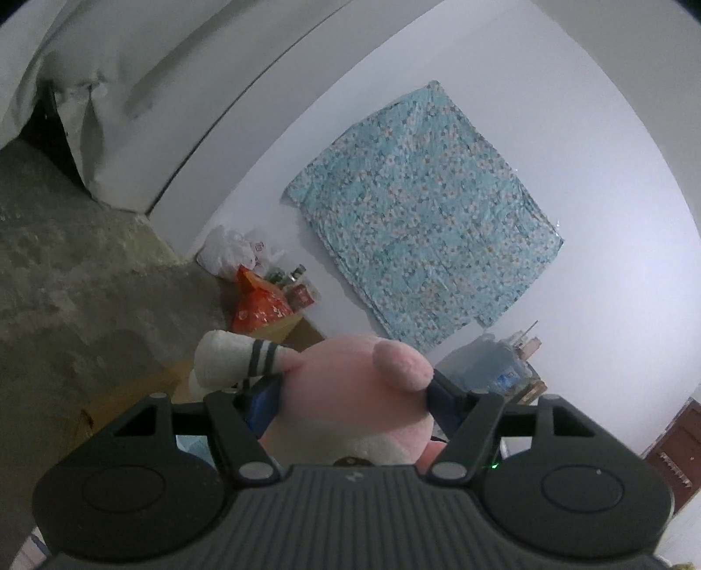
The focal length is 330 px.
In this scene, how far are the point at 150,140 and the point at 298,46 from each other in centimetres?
74.1

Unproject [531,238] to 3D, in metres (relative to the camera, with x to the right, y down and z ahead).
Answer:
(1.071, -0.377, 1.745)

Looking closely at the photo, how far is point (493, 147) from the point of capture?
1653mm

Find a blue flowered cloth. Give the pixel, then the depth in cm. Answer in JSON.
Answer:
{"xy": [425, 219], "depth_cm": 178.5}

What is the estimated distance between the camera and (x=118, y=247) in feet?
3.38

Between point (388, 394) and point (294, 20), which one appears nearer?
point (388, 394)

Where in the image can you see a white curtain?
(88, 88)

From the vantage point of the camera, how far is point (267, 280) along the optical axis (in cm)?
172.2

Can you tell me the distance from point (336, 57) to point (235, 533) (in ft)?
4.94

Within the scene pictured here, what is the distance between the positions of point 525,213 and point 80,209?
2262 millimetres

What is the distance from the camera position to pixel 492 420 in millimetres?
80

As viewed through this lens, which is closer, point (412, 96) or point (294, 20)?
point (294, 20)

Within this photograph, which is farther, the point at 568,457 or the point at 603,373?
the point at 603,373

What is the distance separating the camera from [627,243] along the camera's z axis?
5.324 ft

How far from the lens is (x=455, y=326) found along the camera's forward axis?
1.90 m

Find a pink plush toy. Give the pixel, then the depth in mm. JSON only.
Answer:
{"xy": [351, 395], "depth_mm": 117}

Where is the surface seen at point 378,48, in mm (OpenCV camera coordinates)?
(109, -1067, 1090)

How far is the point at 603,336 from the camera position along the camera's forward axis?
1790mm

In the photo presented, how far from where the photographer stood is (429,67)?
5.157 feet

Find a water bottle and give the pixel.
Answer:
(486, 364)

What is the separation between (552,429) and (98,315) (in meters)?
1.06
